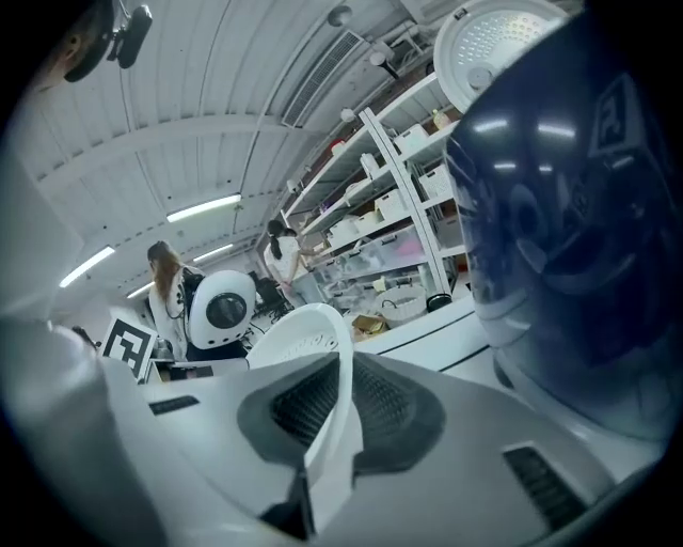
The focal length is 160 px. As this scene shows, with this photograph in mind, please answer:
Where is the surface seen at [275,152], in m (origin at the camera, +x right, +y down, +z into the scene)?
(-1.098, -1.924, 2.036)

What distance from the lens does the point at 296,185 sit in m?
2.10

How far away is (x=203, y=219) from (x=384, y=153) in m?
3.55

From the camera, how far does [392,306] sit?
1138mm

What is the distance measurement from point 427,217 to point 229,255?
5917 mm

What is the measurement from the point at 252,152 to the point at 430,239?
2.56m

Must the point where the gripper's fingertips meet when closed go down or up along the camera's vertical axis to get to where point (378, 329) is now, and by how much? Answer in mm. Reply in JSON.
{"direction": "down", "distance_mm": 444}

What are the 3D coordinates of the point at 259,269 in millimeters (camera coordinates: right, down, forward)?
(-3089, -202, 5353)

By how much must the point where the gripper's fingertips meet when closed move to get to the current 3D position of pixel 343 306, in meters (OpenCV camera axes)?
(-0.034, 0.362, 2.039)

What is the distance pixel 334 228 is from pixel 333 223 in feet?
2.49

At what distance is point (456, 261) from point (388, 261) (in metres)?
0.74

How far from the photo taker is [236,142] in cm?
144.8

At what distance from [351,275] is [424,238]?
3.090 feet

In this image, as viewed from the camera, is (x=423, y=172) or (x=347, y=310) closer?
(x=423, y=172)

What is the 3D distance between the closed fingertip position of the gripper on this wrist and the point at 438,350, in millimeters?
147

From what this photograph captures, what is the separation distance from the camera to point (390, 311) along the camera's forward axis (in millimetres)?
1155

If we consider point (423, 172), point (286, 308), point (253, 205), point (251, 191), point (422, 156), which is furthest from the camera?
point (286, 308)

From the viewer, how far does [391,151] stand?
1.04m

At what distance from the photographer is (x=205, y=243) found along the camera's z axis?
3535 millimetres

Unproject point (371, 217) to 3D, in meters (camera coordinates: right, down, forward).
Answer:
(0.253, -0.571, 1.520)

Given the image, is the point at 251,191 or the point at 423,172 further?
the point at 251,191

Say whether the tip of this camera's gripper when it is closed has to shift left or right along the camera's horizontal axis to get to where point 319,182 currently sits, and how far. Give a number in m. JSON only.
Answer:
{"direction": "left", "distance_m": 0.309}

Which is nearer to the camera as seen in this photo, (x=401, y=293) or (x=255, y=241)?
(x=401, y=293)

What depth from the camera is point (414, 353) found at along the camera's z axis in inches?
7.68

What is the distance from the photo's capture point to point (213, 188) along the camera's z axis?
2.00m

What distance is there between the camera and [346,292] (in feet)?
6.57

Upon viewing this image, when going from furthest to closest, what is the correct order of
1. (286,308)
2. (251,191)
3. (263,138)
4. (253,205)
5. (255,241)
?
(255,241)
(286,308)
(253,205)
(251,191)
(263,138)
